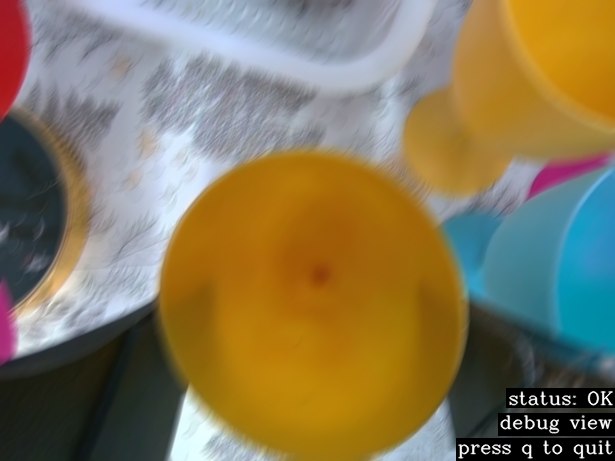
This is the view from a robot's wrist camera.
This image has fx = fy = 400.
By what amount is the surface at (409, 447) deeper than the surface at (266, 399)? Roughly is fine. The surface at (409, 447) sits 147 mm further back.
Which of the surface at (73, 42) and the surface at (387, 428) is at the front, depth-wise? The surface at (387, 428).
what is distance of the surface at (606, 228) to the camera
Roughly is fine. That's 169 mm.
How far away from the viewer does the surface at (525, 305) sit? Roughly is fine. Roughly 118 mm from the viewpoint.
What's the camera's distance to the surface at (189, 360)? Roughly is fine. Its depth is about 106 mm.
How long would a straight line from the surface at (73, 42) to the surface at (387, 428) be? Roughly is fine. Best guess: 323 mm.
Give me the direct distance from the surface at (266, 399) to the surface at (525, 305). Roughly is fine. My estimate is 82 mm.
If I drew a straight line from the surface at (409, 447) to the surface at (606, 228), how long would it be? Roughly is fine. It's about 184 mm.
